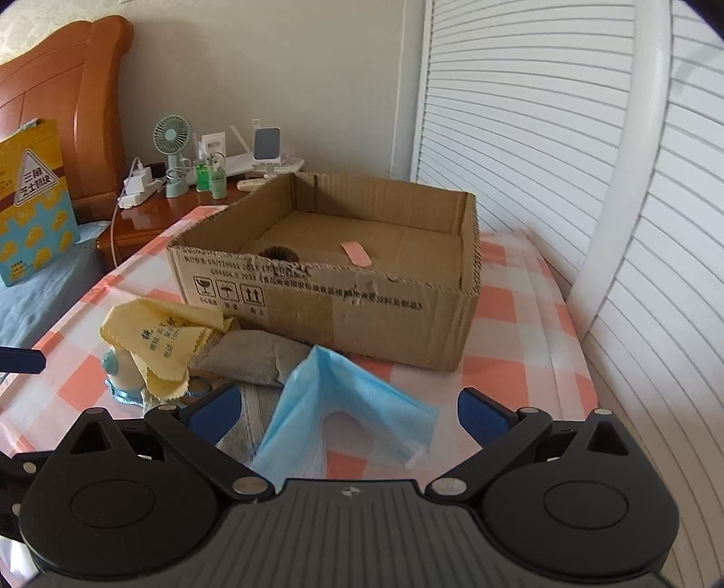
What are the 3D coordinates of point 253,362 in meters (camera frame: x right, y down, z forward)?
(-0.067, 0.036, 0.225)

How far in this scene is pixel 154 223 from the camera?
0.623m

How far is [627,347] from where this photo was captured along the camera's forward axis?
0.262 meters

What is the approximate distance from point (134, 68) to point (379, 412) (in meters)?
1.112

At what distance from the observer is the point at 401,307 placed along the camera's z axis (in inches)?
8.86

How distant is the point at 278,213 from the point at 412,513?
1.426 feet

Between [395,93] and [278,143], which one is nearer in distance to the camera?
[278,143]

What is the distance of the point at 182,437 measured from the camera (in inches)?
2.79

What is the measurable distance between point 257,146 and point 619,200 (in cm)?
71.9

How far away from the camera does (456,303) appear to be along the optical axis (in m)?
0.211

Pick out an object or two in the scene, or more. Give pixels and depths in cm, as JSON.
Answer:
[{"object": "box", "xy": [326, 290], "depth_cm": 23.4}, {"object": "pink strip", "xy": [358, 253], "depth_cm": 36.2}, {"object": "rumpled face mask", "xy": [344, 403], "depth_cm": 20.5}]

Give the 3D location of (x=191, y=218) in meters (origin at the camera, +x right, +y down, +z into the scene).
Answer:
(-0.257, -0.149, 0.490)

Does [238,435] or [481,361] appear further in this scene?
[481,361]

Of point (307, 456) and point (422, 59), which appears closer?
point (307, 456)

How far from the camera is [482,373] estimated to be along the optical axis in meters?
0.257

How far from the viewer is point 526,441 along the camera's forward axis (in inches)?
2.75

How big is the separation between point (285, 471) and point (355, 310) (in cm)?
12.2

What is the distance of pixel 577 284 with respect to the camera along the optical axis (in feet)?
1.100
